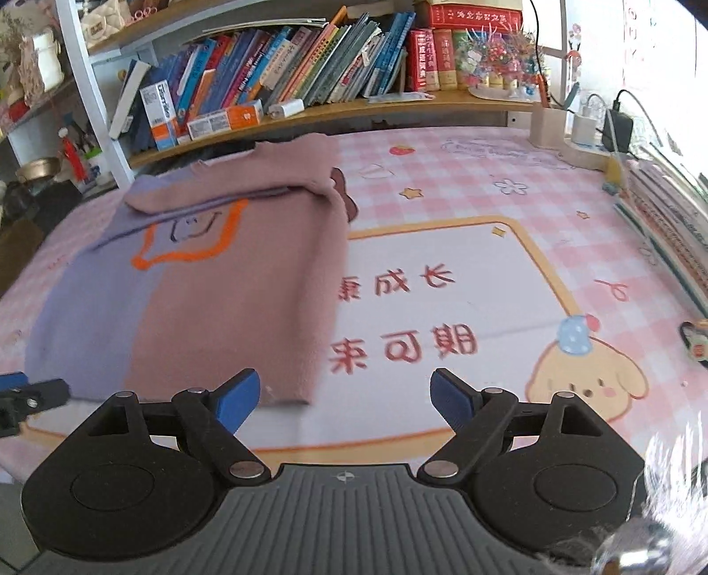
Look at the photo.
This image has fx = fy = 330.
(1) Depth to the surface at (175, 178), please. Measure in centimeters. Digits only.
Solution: 48.8
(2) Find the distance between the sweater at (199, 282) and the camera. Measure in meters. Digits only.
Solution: 0.284
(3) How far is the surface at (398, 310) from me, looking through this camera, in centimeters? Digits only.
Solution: 24.2
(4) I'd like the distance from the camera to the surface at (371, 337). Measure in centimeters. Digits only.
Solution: 22.7
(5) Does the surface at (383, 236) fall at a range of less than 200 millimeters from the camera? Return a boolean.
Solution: false
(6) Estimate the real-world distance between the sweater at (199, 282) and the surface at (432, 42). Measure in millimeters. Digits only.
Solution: 639
